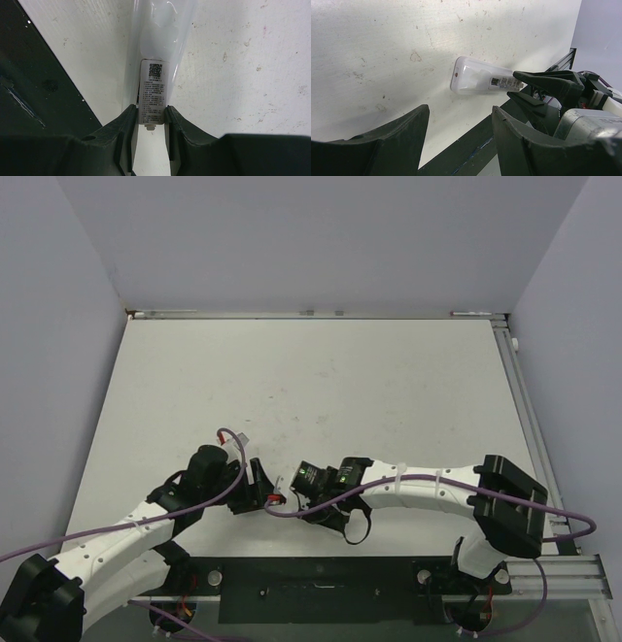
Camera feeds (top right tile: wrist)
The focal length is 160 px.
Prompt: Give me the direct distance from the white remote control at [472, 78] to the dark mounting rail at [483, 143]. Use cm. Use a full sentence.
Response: The vector from the white remote control at [472, 78] to the dark mounting rail at [483, 143] has a length of 17.1 cm.

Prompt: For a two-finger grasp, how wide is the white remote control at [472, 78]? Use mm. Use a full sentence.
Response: To fit around the white remote control at [472, 78], the fingers should spread 45 mm.

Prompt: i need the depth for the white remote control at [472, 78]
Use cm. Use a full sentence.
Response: From the lens, the white remote control at [472, 78] is about 20.5 cm away.

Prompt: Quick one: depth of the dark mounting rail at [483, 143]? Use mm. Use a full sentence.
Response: From the viewpoint of this photo, the dark mounting rail at [483, 143] is 320 mm away.

